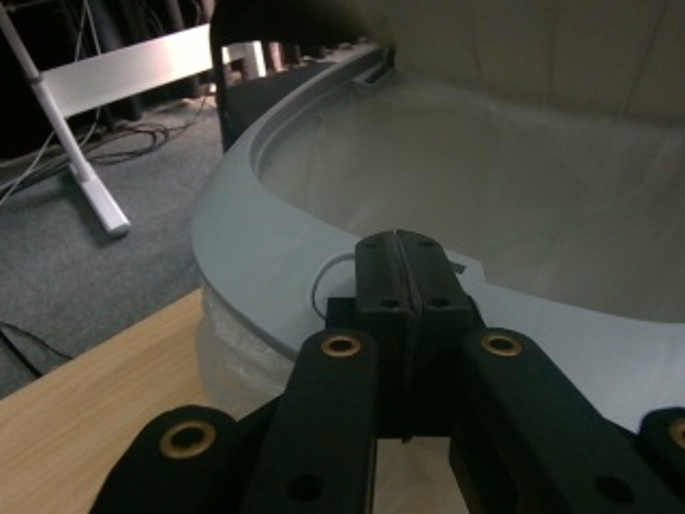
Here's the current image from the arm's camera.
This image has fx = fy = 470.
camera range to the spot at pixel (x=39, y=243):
1.465 m
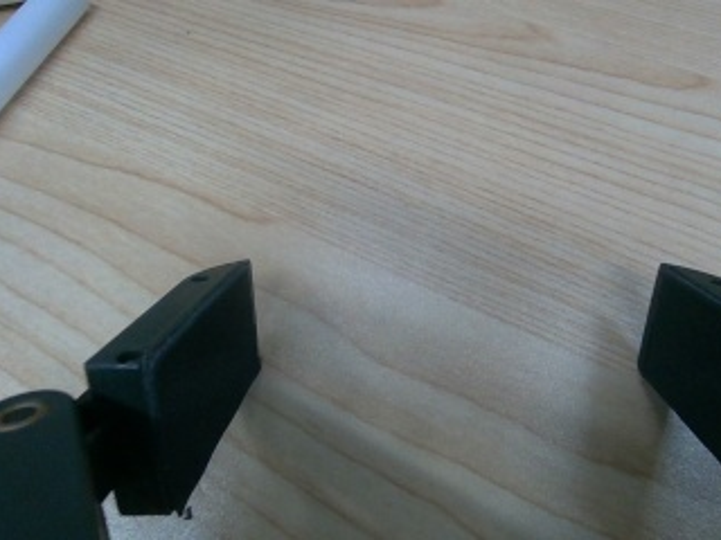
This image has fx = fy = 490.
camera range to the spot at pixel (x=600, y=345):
0.101 m
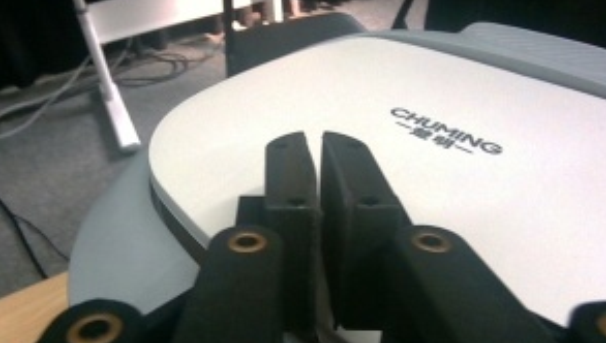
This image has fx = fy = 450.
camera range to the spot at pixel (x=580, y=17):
1.283 m
